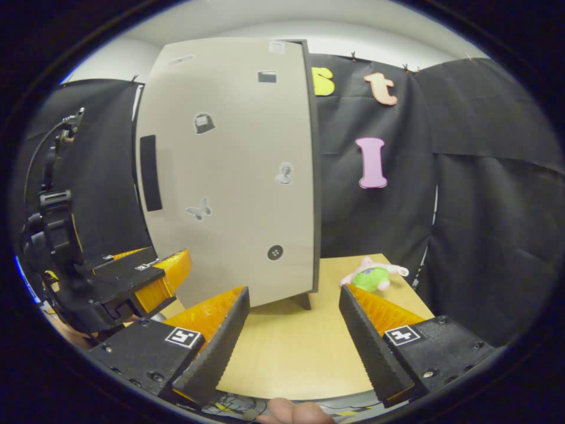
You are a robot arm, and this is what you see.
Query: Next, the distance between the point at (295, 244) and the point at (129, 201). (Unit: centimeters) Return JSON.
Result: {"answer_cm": 98.6}
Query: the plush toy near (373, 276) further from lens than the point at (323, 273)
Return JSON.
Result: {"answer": false}
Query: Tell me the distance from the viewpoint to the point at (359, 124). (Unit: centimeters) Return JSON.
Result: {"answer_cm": 87.9}
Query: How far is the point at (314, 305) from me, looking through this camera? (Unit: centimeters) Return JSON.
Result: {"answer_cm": 59.9}
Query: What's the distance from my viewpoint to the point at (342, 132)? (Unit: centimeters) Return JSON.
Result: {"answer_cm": 90.1}
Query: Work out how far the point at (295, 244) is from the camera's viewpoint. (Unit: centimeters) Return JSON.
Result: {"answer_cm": 46.5}
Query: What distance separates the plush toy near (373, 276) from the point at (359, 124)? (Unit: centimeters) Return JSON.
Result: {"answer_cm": 87.2}
